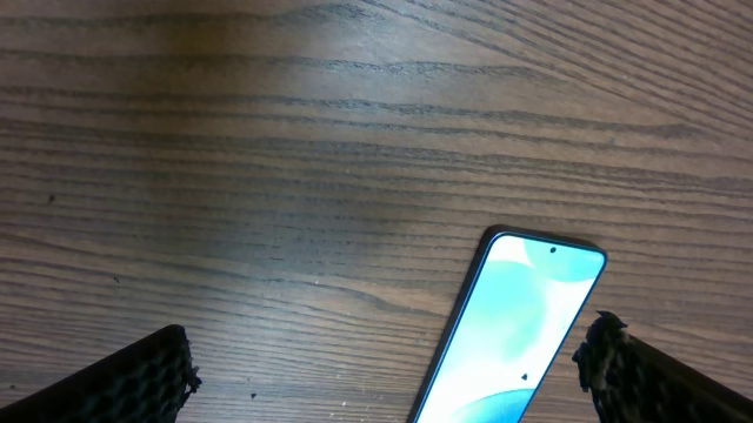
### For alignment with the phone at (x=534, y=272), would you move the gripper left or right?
Right

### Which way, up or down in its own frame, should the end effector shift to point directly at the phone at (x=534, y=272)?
Down

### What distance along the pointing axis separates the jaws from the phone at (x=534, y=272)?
About 10 cm

